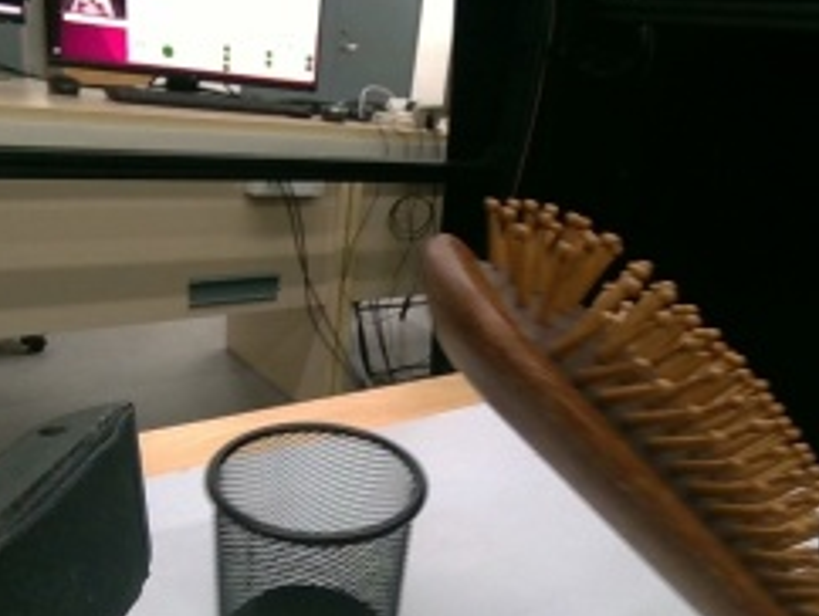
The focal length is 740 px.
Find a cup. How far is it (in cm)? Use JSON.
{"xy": [316, 485], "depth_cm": 33.6}
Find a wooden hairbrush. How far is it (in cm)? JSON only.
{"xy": [621, 384], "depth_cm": 13.9}
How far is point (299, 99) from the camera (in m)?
1.785
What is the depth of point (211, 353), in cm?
223.5
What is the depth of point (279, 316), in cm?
195.7
